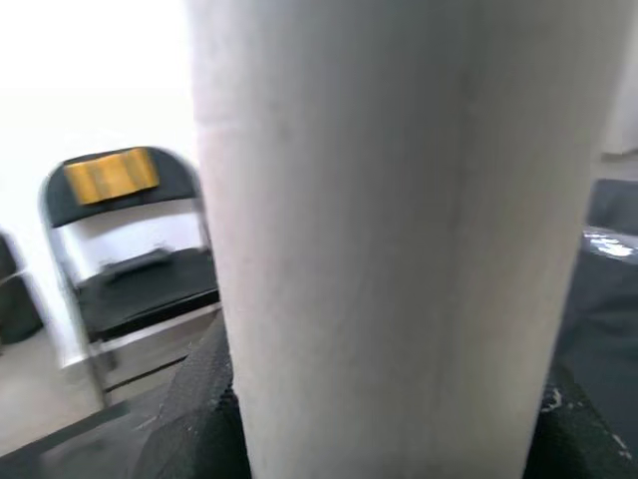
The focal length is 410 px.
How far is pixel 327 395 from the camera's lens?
0.058 m

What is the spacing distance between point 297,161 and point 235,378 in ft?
0.127

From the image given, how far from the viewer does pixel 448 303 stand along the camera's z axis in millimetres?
51

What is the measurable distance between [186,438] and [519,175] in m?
0.058

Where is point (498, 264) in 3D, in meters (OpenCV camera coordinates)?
(0.022, 0.003, 0.049)

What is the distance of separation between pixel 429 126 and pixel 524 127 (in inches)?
0.42

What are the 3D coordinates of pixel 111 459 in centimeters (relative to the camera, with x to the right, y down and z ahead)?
(-12.3, 13.2, 24.0)

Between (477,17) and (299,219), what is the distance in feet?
0.093

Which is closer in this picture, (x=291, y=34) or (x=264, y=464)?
(x=291, y=34)

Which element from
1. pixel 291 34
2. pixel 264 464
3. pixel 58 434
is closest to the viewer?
pixel 291 34

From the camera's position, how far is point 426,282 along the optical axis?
0.163 ft

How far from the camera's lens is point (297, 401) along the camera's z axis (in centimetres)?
5.9

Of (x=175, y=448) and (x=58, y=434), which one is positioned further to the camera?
(x=58, y=434)

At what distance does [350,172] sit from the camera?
0.046 metres

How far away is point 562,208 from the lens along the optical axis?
0.160 ft

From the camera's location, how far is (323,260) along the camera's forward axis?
0.050 metres

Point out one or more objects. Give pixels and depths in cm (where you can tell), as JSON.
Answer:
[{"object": "folding chair", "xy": [131, 259]}, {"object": "tube", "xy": [389, 240], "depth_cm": 4.8}]

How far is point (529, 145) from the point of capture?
4.4 cm
